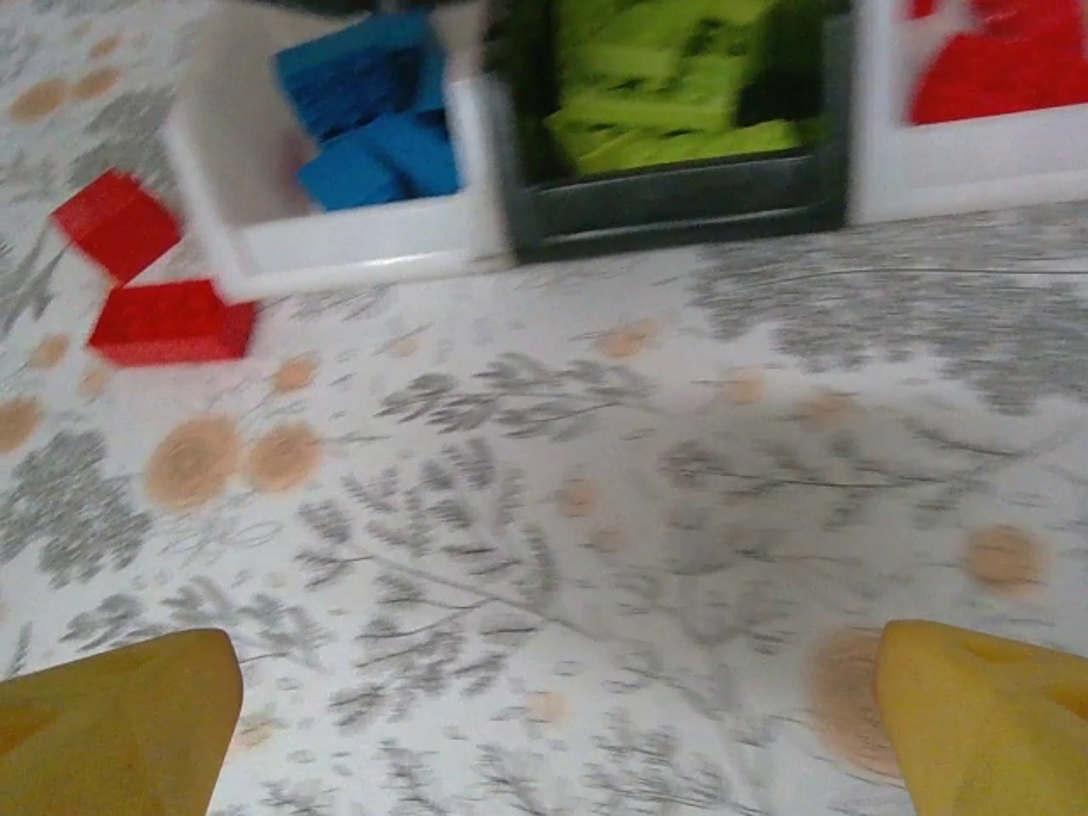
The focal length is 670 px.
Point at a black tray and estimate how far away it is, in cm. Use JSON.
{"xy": [791, 191], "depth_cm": 22.3}
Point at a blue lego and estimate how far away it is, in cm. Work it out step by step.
Position in the image: (345, 177)
Edges: (322, 205), (380, 159)
Apparent size = sqrt((380 - 322)^2 + (205 - 159)^2) = 74 px
True size ≈ 3.1 cm
Depth = focal length * true size / apparent size = 670 * 3.1 / 74 = 28.1 cm
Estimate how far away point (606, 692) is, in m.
0.199
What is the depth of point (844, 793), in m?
0.176
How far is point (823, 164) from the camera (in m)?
0.216
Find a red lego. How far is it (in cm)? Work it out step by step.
Position in the image: (111, 220)
Edges: (86, 256), (149, 194)
Apparent size = sqrt((149 - 86)^2 + (256 - 194)^2) = 88 px
True size ≈ 4.1 cm
Depth = focal length * true size / apparent size = 670 * 4.1 / 88 = 31.2 cm
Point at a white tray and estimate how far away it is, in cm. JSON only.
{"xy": [235, 140], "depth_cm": 26.8}
